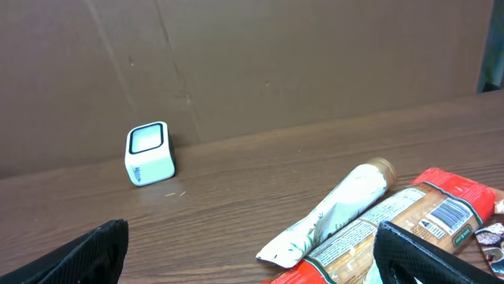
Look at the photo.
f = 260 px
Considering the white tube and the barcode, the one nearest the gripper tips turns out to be the white tube.
